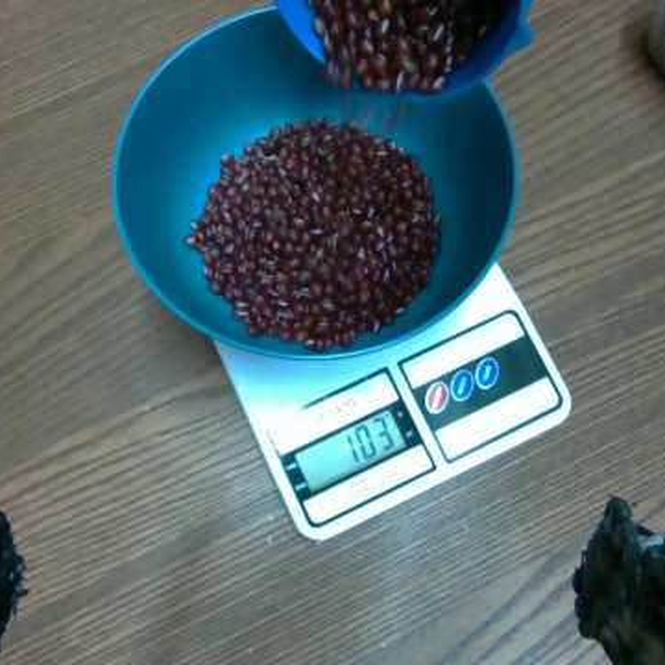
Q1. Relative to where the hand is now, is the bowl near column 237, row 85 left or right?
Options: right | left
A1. left

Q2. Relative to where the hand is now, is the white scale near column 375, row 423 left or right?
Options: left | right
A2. right

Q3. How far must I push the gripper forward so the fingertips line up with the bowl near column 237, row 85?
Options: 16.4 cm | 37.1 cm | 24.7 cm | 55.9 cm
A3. 24.7 cm

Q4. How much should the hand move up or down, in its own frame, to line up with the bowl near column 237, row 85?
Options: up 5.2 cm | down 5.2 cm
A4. up 5.2 cm

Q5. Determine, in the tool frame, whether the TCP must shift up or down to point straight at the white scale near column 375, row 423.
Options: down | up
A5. down

